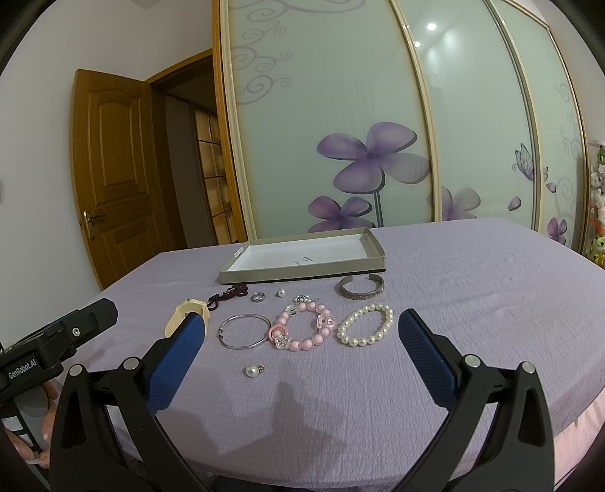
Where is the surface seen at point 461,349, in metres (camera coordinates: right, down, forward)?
(0.161, 0.105, 0.177)

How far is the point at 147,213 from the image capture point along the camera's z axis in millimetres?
1461

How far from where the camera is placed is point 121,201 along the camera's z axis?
118.9 centimetres

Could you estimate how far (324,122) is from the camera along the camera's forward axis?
2.739 ft

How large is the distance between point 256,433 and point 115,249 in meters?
1.518

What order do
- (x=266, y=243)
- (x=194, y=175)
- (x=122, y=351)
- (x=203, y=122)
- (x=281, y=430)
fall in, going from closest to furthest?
1. (x=281, y=430)
2. (x=122, y=351)
3. (x=266, y=243)
4. (x=194, y=175)
5. (x=203, y=122)

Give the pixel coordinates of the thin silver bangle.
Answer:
(245, 331)

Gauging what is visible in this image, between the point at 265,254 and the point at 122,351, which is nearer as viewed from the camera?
the point at 122,351

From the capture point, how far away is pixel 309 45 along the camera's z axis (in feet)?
2.357

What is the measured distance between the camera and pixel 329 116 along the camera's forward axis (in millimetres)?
824

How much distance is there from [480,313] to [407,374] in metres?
0.136

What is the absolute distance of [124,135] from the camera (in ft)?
3.827

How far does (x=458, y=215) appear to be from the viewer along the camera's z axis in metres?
0.918

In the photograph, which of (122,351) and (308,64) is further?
(308,64)

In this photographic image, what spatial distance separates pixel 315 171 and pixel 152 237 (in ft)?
4.447

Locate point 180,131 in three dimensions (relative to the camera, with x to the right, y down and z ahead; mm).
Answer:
(-1305, -1233, 2049)

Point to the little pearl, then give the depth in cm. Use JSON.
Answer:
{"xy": [252, 371], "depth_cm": 19.9}

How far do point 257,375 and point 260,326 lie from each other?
0.285ft

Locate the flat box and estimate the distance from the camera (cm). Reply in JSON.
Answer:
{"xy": [302, 274], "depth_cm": 38.6}

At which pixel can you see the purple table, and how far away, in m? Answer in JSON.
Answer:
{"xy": [472, 287], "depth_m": 0.270}

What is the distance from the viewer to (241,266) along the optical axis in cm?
48.5
